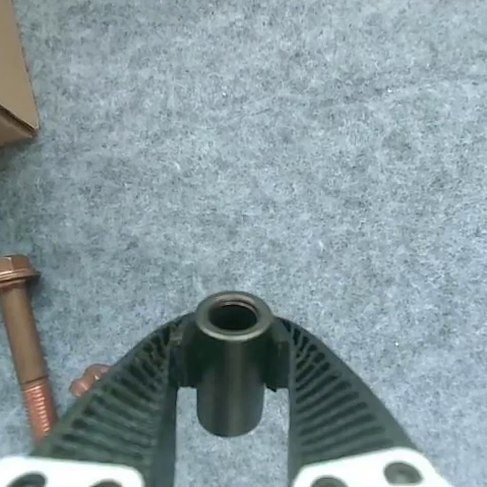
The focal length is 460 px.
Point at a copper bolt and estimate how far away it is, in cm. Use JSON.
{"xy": [7, 274], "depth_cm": 16.6}
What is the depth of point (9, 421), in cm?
16.8
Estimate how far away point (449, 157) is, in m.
0.173
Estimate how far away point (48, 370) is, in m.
0.170
